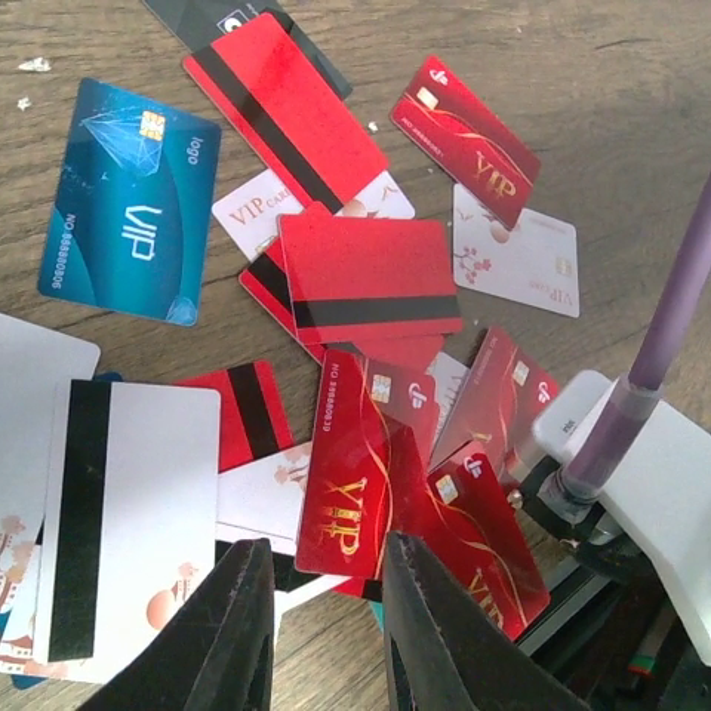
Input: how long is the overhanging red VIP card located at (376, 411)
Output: 0.085 m
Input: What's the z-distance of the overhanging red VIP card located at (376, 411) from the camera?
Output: 0.238 m
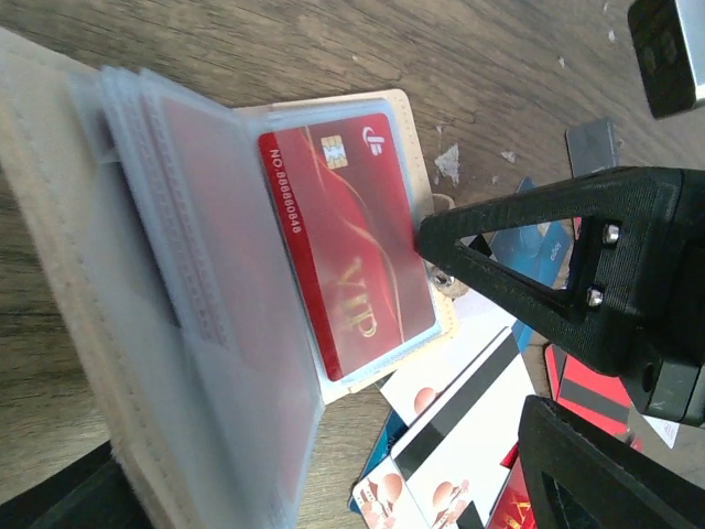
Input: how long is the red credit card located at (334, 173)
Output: 0.085 m
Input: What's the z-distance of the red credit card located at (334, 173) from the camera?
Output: 0.147 m
